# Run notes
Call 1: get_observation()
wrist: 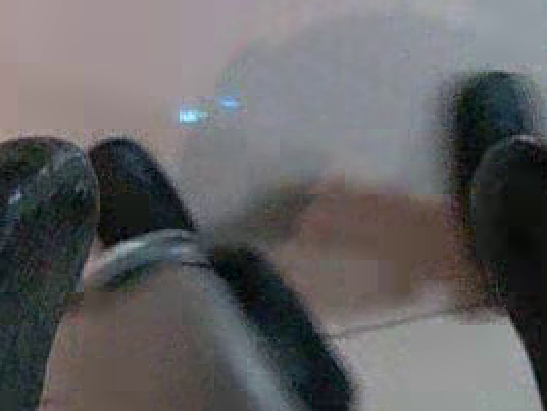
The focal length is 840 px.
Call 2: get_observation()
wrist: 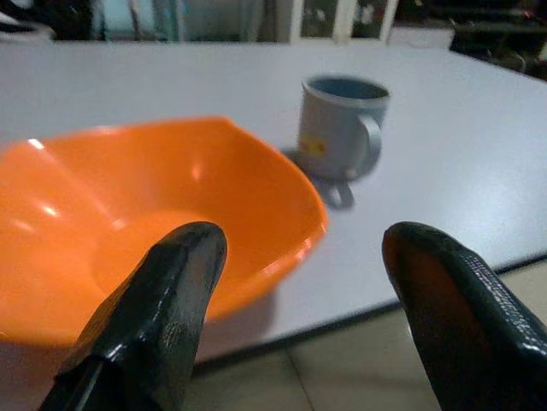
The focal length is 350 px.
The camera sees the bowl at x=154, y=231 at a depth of 23.5cm.
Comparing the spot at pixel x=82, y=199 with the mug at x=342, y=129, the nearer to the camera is the spot at pixel x=82, y=199.
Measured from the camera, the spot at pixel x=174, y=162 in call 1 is 64.3cm away.
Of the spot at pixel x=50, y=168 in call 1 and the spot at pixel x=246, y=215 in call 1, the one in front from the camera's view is the spot at pixel x=50, y=168 in call 1.
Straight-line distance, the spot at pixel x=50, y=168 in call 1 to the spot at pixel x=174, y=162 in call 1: 55.7cm.
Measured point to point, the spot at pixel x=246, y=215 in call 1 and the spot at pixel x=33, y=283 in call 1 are 58.2cm apart.
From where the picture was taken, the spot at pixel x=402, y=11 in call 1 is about 64.8cm away.
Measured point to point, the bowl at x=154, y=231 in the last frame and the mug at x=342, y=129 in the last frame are 16.5cm apart.
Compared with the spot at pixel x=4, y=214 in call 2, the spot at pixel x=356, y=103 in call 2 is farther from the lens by 8.7cm.
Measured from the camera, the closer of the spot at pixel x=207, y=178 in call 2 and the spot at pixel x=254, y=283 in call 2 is the spot at pixel x=254, y=283 in call 2.
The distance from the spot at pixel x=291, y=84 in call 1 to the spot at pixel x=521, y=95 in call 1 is 18.3cm.
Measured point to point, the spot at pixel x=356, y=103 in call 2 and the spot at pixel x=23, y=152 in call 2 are 22.9cm apart.
